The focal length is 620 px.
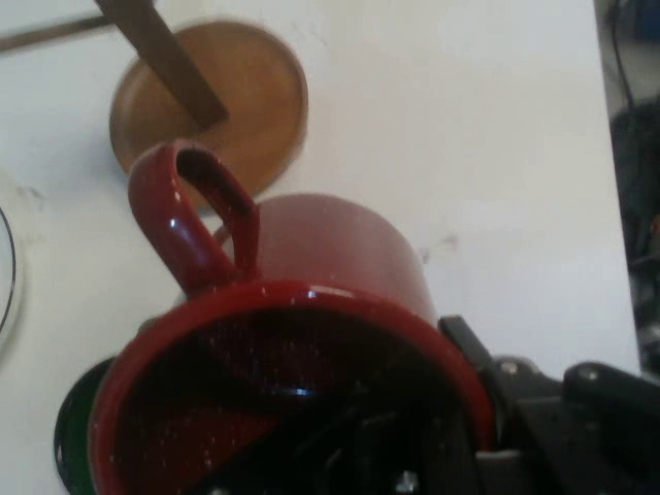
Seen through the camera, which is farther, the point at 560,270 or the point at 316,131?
the point at 316,131

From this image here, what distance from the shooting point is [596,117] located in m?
0.423

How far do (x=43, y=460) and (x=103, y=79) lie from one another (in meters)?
0.285

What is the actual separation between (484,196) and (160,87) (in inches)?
9.68

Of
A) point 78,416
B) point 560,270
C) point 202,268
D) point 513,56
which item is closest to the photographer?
point 202,268

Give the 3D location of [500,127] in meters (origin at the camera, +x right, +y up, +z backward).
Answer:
(0.117, 0.082, -0.432)

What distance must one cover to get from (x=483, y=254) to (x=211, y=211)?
18.9 cm

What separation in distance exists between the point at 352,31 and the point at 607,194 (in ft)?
0.709

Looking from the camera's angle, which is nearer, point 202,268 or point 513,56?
point 202,268

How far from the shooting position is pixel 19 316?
0.453 metres

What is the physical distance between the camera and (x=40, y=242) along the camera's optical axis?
1.527 ft

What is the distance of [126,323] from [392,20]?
29.4cm

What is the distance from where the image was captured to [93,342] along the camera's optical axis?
0.440 metres

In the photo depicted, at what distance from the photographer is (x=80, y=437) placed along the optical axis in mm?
343

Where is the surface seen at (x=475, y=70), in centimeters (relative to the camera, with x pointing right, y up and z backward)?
(10.3, 12.5, -44.6)

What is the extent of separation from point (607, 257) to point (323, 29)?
10.23 inches

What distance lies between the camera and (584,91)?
0.429 metres

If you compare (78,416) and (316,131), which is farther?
(316,131)

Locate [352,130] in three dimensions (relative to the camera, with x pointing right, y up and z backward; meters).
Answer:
(0.015, 0.084, -0.449)

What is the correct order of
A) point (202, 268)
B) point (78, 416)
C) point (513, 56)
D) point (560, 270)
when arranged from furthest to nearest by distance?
point (513, 56) → point (560, 270) → point (78, 416) → point (202, 268)

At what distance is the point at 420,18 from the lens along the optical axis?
465mm

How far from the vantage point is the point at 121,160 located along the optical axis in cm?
44.7

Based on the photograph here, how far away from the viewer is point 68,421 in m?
0.345
